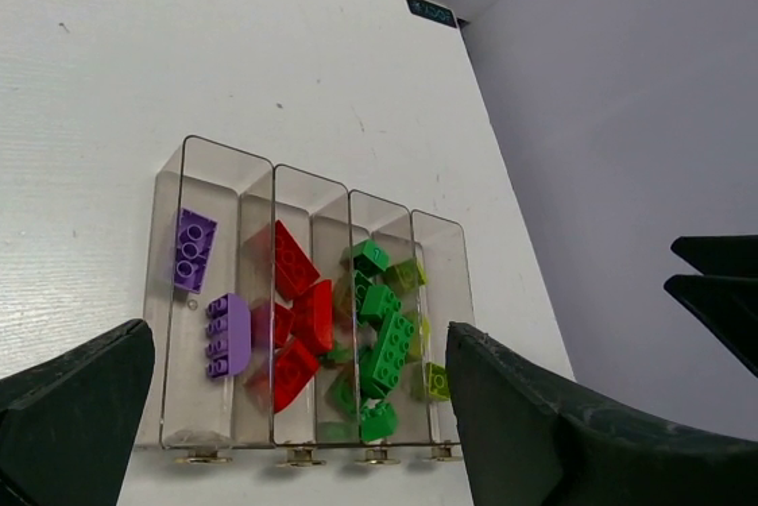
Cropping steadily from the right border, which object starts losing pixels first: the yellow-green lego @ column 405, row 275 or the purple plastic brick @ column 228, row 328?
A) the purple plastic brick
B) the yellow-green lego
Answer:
B
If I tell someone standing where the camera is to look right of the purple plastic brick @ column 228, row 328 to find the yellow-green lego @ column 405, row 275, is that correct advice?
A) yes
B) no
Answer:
A
